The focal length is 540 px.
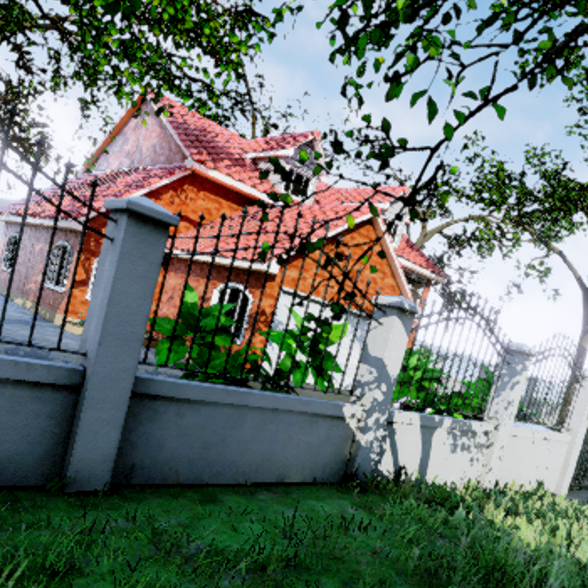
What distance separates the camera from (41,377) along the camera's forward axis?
3.94 m

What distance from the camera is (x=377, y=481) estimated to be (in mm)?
6457

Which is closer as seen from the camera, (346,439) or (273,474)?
(273,474)

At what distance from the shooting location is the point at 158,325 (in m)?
6.54

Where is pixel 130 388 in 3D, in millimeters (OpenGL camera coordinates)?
(-1302, -776, -4265)

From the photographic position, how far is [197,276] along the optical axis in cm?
1751

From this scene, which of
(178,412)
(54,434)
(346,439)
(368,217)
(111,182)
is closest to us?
(54,434)

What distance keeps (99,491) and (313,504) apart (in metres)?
2.04

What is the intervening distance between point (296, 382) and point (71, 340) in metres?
9.97

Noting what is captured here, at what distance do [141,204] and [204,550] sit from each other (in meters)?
2.51

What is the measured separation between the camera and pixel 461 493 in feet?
21.1

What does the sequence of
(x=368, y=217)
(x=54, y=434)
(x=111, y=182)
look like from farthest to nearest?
(x=111, y=182)
(x=368, y=217)
(x=54, y=434)

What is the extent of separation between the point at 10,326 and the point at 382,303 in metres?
11.8

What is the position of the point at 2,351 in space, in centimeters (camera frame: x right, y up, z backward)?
(-568, -120, -1066)

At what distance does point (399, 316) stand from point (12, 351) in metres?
8.35

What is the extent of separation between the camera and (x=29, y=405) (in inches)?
154

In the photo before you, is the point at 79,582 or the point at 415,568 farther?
the point at 415,568

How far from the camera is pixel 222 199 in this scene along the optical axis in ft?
67.1

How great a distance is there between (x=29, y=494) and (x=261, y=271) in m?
11.3

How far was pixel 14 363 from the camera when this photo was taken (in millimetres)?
3821

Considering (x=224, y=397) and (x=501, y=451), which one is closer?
(x=224, y=397)

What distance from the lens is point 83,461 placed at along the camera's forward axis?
408 centimetres

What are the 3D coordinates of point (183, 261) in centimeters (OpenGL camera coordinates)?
(-363, 96, -1837)
